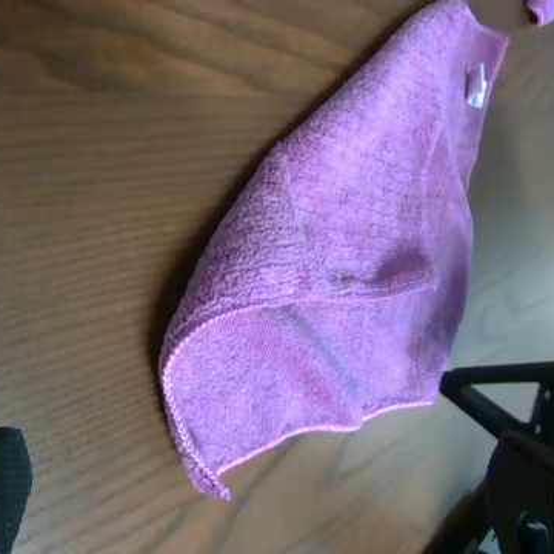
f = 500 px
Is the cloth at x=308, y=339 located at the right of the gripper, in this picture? yes
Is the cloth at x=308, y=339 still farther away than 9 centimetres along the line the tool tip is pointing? yes
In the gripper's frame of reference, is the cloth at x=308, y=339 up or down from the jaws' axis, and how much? down by 7.2 centimetres
